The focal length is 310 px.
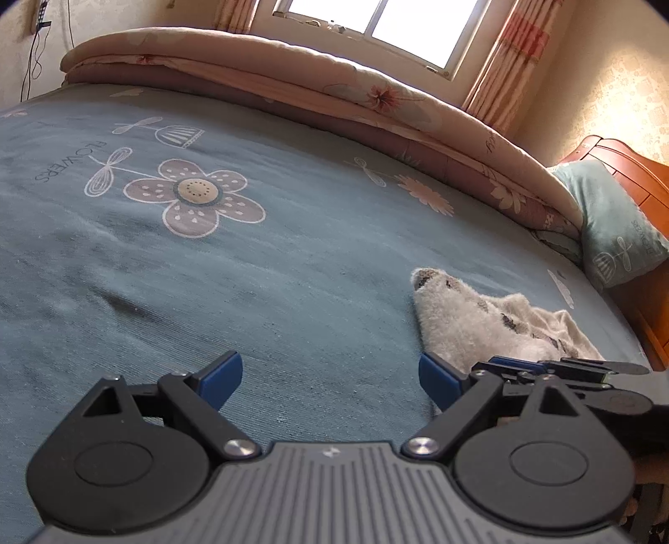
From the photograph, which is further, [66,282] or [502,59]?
[502,59]

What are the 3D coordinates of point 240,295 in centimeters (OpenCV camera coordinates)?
(-7.5, 1.1, 25.2)

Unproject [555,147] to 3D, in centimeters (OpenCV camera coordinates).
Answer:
(146.9, -87.6, 149.7)

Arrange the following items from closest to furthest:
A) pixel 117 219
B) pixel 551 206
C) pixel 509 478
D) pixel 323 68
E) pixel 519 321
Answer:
1. pixel 509 478
2. pixel 117 219
3. pixel 519 321
4. pixel 323 68
5. pixel 551 206

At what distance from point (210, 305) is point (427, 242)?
33.8 centimetres

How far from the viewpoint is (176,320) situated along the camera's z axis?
21.0 cm

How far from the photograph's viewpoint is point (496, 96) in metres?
1.724

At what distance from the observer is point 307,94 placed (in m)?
0.682

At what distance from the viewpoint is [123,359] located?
170 millimetres

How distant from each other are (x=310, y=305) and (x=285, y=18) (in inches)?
93.77

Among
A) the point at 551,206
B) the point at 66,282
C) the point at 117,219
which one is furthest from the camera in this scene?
the point at 551,206

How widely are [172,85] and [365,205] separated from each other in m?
0.657

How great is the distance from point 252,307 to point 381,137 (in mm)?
662

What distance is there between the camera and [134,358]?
0.571ft

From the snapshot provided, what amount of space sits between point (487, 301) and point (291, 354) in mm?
255

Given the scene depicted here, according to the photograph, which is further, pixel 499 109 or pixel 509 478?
pixel 499 109

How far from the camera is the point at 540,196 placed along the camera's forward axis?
32.64 inches

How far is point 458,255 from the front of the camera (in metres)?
0.472

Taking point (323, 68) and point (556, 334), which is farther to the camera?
point (323, 68)

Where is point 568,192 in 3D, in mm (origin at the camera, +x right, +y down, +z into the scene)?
(826, -313, 818)

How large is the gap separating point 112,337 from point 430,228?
1.562ft

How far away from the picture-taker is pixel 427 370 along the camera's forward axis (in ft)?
0.446

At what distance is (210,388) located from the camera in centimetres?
11.0
